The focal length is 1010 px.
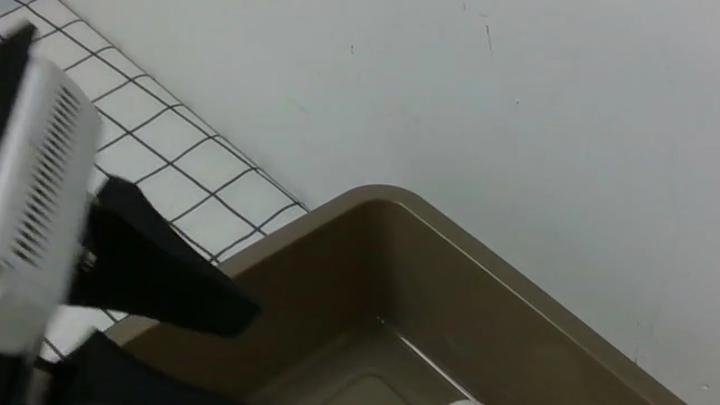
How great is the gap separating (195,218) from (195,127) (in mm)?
97

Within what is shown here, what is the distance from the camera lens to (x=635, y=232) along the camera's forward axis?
0.49 meters

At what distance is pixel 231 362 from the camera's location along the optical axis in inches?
23.56

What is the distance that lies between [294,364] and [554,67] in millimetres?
263

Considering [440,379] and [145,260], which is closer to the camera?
[145,260]

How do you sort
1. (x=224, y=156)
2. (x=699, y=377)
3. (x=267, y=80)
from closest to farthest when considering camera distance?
(x=699, y=377)
(x=267, y=80)
(x=224, y=156)

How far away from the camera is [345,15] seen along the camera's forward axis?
0.59 meters

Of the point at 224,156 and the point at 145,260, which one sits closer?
the point at 145,260

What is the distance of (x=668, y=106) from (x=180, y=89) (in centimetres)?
47.3

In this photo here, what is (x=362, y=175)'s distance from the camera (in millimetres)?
662

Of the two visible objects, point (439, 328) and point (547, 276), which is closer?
point (547, 276)

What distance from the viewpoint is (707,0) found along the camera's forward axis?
0.39 meters

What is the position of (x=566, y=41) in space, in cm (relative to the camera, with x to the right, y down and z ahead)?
(9.5, -7.4, 46.3)

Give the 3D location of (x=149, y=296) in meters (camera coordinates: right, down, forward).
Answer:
(-0.076, 0.034, 0.369)

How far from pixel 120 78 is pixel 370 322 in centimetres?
32.0

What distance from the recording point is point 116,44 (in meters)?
0.87

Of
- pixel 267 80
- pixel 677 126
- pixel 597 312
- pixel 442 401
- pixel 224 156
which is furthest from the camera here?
pixel 224 156

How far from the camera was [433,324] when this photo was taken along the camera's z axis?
627 millimetres

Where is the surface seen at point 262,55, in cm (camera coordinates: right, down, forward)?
(-6.5, -9.9, 68.9)

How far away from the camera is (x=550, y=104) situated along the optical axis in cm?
49.1

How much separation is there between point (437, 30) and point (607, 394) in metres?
0.21

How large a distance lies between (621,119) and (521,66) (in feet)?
0.20

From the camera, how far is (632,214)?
1.579 ft
